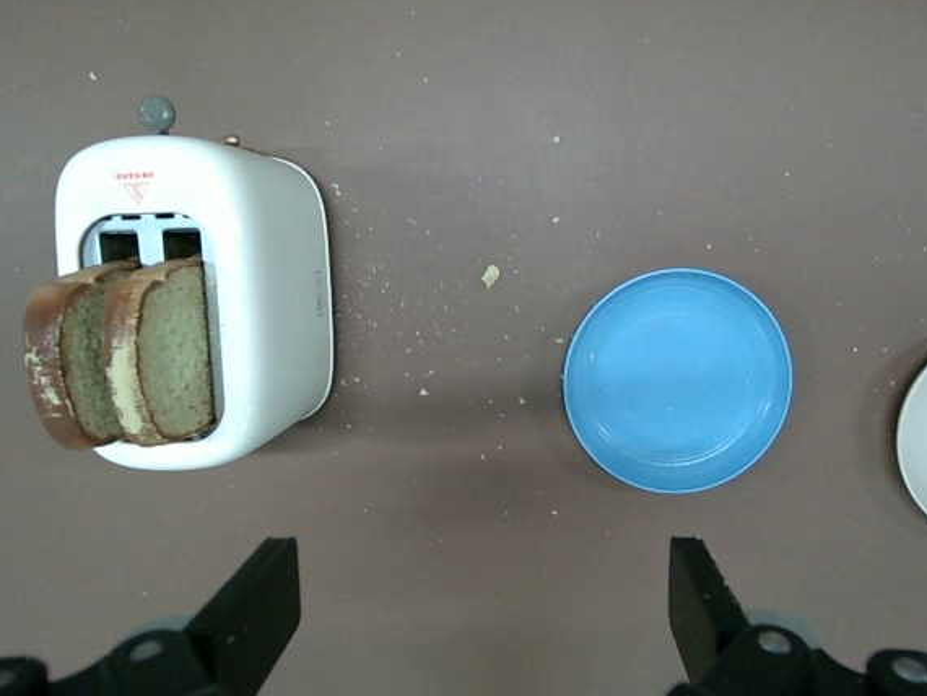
If we only count the gripper's forward direction, how far is the bread slice seen at column 67, row 306 from the fingertips?
=> It's 0.185 m.
How far is the fingertip position from the toaster seen at column 153, row 199?
=> Roughly 0.353 m.
How far does the arm still need to advance before the fingertips are even with the blue plate seen at column 677, row 371?
=> It's 0.399 m.
Vertical offset of the bread slice seen at column 67, row 306 w.r.t. gripper axis, end-effector frame.
=> Approximately 0.050 m up.
